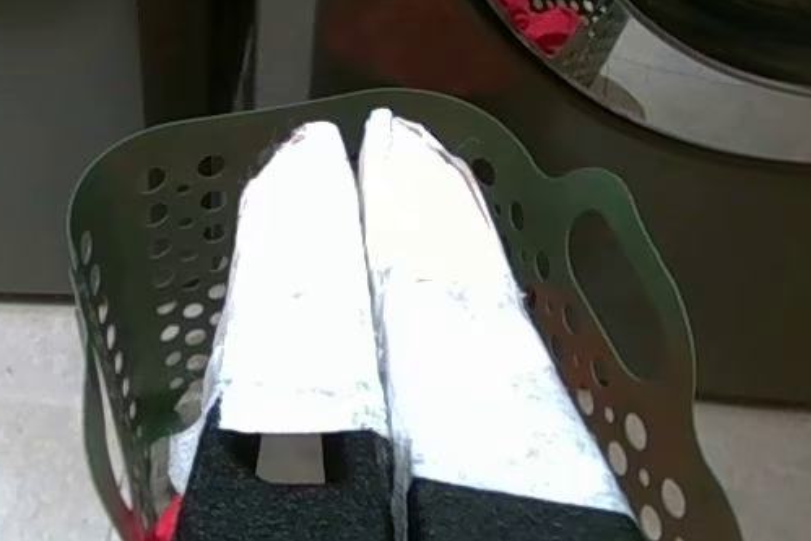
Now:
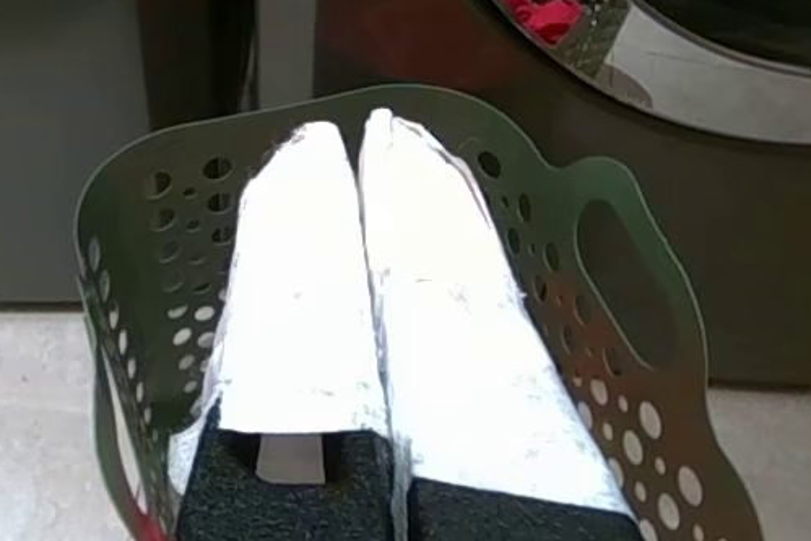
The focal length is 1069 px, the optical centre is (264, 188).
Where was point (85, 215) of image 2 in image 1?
[78, 209]
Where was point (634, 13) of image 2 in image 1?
[632, 25]
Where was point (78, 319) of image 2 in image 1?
[67, 312]
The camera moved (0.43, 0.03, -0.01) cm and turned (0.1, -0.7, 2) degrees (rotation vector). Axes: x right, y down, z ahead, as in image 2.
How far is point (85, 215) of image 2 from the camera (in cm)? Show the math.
In image 1: (78, 209)
Lens distortion: small
Corrected for the turn = (78, 209) rotated by (-0.1, 0.7, -2) degrees = (92, 217)
Shift in x = 92 − 85 = 7 px, too small to triangulate
Depth by eye ≈ 60.0 cm
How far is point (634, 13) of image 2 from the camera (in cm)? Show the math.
In image 1: (632, 25)
Lens distortion: small
Corrected for the turn = (632, 25) rotated by (-0.1, 0.7, -2) degrees = (641, 13)
Shift in x = 641 − 634 = 7 px, too small to triangulate
Depth by eye ≈ 58.8 cm
